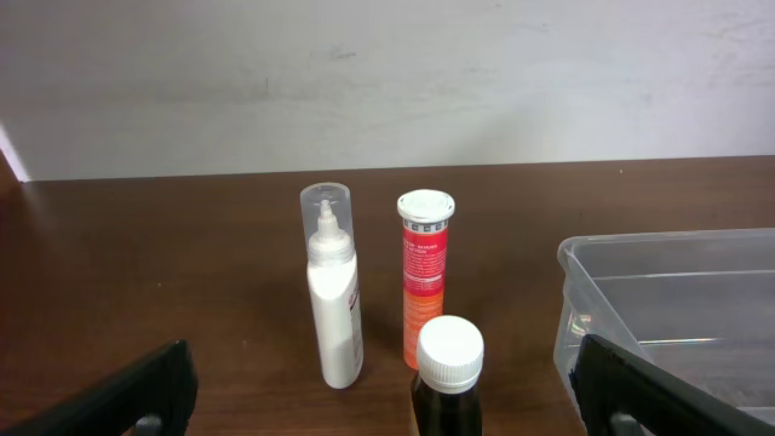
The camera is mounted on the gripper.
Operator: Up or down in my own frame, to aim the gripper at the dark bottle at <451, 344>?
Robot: down
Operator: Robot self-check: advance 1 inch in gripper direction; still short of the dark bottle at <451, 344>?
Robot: yes
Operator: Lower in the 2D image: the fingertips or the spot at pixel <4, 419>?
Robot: the spot at pixel <4, 419>
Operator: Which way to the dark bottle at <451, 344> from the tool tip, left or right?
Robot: right
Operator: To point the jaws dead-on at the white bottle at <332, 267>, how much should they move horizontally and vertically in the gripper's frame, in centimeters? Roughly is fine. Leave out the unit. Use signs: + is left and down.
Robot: [3, 6]
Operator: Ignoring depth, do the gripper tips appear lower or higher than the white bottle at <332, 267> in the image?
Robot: lower
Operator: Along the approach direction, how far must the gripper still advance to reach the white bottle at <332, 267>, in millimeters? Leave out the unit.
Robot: 134
